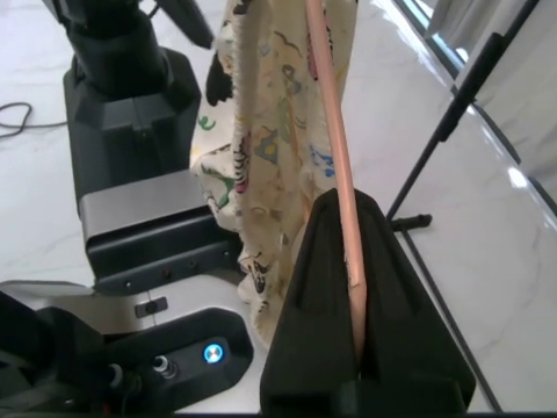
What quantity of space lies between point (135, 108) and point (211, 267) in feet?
0.67

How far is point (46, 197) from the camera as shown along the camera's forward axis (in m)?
1.20

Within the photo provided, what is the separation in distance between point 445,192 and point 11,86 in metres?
1.69

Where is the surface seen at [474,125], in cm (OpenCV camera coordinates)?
(94.0, -40.0, 172.6)

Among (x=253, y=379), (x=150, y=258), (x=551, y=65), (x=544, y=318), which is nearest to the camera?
(x=253, y=379)

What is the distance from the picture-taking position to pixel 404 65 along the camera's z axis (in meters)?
1.92

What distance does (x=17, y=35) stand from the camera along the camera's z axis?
1.61 meters

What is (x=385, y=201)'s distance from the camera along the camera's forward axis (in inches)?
55.13

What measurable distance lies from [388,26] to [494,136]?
0.93 metres

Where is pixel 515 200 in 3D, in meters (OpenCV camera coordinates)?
(0.997, -0.037, 1.492)

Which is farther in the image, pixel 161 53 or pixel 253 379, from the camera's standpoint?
pixel 161 53

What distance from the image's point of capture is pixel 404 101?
1.76 m

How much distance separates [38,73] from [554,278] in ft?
6.83

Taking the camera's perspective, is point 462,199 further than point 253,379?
Yes

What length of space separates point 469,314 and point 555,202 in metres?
0.71

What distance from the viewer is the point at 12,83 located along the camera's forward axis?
1.46 meters

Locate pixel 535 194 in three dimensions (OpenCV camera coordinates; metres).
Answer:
(1.104, -0.063, 1.515)

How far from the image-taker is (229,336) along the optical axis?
13.24 inches

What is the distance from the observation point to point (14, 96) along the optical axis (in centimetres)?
142.1

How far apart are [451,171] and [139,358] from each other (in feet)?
4.99

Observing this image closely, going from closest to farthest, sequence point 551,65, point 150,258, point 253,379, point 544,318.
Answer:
point 253,379
point 150,258
point 544,318
point 551,65

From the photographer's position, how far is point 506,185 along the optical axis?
153.4 centimetres

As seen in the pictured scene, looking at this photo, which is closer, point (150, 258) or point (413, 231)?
point (150, 258)
